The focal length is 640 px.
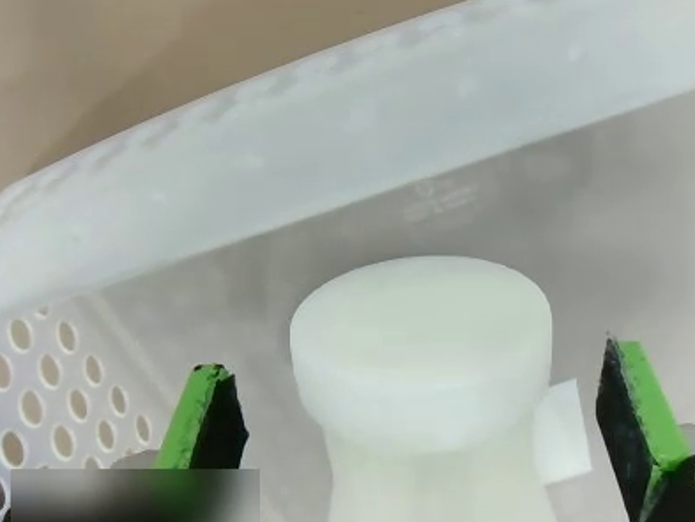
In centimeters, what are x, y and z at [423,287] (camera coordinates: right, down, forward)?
(1.6, 0.6, 13.6)

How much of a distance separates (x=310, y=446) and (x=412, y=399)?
89 millimetres

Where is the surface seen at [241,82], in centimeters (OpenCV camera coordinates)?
(-2.2, -3.6, 12.7)

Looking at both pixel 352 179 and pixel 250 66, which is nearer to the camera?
pixel 352 179

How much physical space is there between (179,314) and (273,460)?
64 millimetres

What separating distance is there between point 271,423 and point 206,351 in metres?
0.03

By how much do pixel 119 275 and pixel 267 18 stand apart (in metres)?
0.07

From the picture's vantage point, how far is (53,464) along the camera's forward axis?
0.432ft

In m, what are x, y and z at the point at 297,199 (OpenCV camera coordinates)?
(-0.005, -0.006, 0.061)

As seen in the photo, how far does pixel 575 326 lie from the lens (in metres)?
0.17

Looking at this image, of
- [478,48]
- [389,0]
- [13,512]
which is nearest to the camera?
[478,48]

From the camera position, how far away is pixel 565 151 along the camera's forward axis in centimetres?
13.8

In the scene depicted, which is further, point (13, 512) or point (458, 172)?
point (458, 172)

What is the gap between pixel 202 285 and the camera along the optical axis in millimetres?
157

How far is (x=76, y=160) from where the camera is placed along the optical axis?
13.3cm

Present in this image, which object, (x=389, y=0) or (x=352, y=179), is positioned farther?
(x=389, y=0)

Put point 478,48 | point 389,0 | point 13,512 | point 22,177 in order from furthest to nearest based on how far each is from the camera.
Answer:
1. point 22,177
2. point 389,0
3. point 13,512
4. point 478,48

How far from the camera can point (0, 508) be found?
0.373 ft

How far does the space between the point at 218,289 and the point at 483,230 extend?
0.07m

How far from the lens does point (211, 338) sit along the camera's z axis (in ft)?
0.55

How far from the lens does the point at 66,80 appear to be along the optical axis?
0.13m

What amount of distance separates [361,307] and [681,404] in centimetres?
12.9

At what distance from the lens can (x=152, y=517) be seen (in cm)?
9.2
